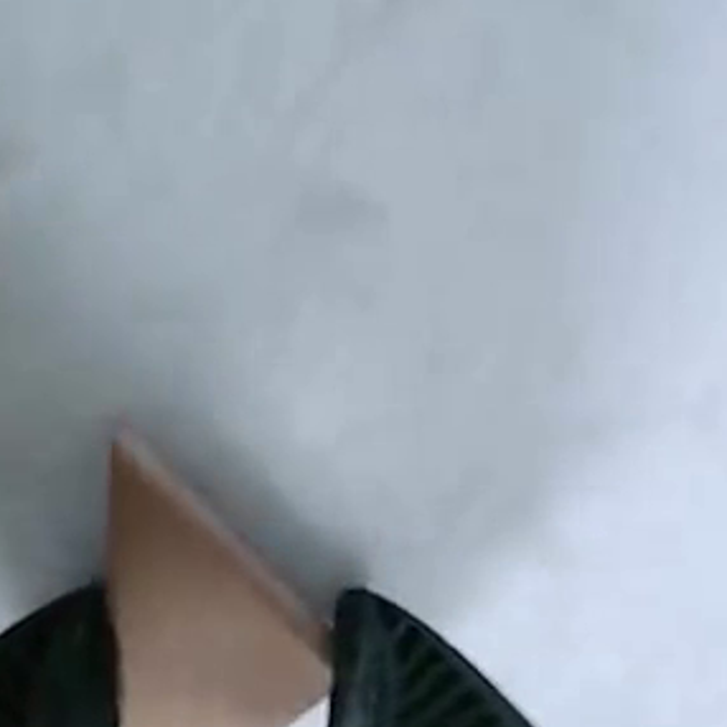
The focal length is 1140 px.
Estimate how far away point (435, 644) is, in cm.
11.4
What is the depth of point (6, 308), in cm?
11.1
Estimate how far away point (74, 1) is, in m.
0.101
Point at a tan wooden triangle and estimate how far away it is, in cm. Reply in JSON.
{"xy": [186, 621], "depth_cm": 12.0}
